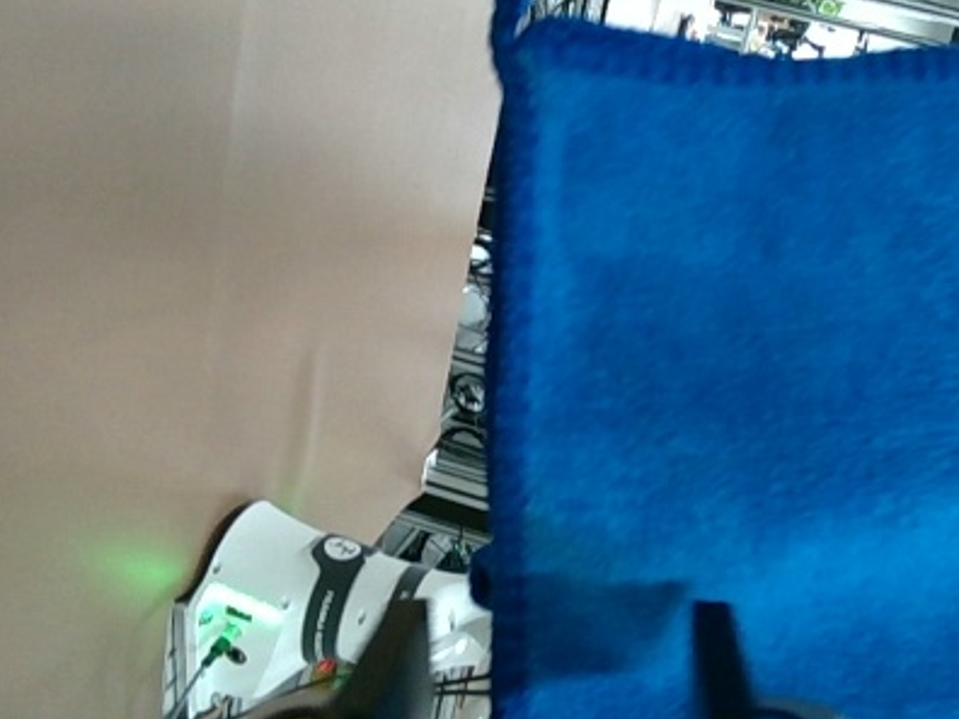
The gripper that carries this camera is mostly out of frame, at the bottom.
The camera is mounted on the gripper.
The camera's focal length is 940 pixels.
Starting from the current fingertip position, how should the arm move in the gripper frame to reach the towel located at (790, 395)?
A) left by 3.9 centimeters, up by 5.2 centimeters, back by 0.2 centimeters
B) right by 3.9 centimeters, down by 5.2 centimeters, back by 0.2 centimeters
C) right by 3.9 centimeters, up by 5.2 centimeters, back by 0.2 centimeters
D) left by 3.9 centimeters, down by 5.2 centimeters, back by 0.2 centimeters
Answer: C
